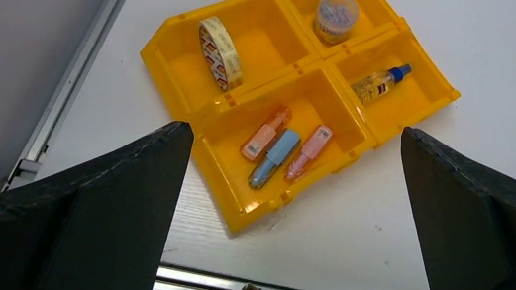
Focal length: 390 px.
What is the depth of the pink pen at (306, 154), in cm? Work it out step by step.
Actual size ≈ 8.4 cm
Edge pixels: (287, 179), (329, 127)
Size in pixels = √((329 − 287)² + (179 − 127)²) = 67 px
Depth = focal length × actual size ÷ size in pixels = 390 × 8.4 ÷ 67 = 48.9 cm
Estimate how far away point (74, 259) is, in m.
0.08
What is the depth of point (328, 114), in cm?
49.0
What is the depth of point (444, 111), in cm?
57.0
